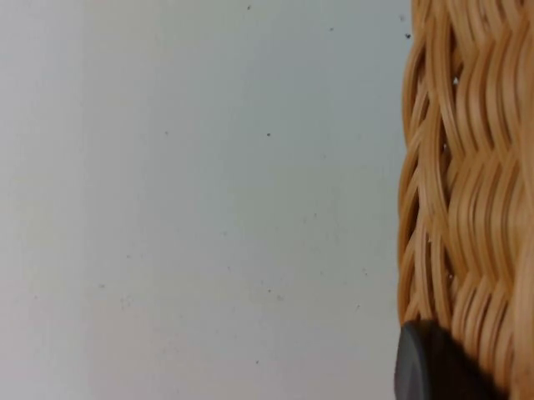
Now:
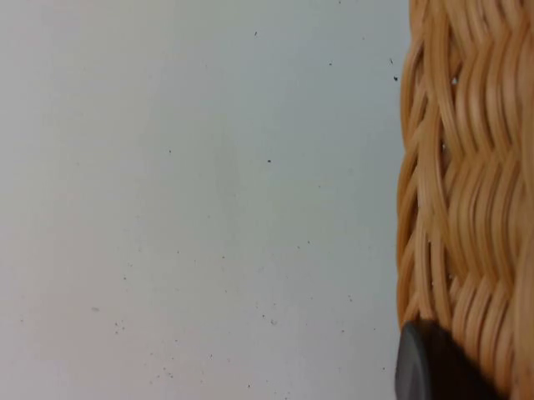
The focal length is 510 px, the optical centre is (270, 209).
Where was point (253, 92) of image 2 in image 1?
[251, 58]
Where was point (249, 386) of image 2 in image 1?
[264, 350]
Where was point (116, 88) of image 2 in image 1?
[115, 68]
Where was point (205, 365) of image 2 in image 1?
[217, 329]
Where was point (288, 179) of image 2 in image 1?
[293, 143]
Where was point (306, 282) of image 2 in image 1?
[319, 246]
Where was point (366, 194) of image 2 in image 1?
[383, 153]
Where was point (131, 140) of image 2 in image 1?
[132, 116]
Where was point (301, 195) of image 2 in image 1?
[309, 158]
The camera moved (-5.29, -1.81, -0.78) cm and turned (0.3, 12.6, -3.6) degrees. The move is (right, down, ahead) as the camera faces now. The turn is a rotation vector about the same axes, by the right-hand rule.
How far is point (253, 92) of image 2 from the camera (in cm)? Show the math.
Same point in image 1: (251, 58)
Lens distortion: small
Without the rotation = (251, 58) rotated by (-0.3, -12.6, 3.6) degrees = (146, 52)
Disparity in x = 146 - 253 = -107 px
Pixels from centre = 146 - 270 = -124 px
Depth = (focal length * move right - pixels from centre * move ahead) / disparity = (510 * (-5.29) - (-124) * (-0.78)) / (-107) = (-2697.9 - 96.72) / (-107) = -2794.62 / (-107) = 26.1 cm
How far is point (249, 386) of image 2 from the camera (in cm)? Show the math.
Same point in image 1: (264, 350)
Lens distortion: small
Without the rotation = (264, 350) rotated by (-0.3, -12.6, 3.6) degrees = (140, 353)
Disparity in x = 140 - 249 = -109 px
Pixels from centre = 140 - 270 = -130 px
Depth = (focal length * move right - pixels from centre * move ahead) / disparity = (510 * (-5.29) - (-130) * (-0.78)) / (-109) = (-2697.9 - 101.4) / (-109) = -2799.3 / (-109) = 25.7 cm
